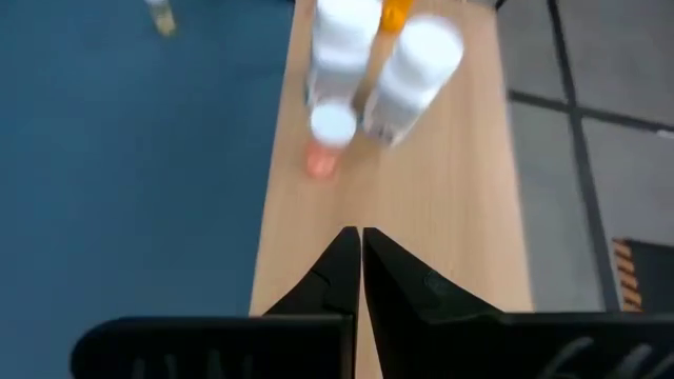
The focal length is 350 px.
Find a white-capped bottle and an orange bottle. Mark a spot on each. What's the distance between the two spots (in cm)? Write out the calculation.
White-capped bottle: pixel (422, 63), depth: about 20.2 cm
Orange bottle: pixel (333, 116), depth: about 19.6 cm
Gap across the image: about 6.2 cm
Depth gap = 20.2 - 19.6 = 0.6 cm
Total distance = sqrt(gap across the image^2 + depth gap^2) = sqrt(6.2^2 + 0.6^2) = 6.2 cm
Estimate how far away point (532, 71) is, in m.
1.72
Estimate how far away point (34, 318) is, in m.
0.31
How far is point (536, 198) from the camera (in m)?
1.44
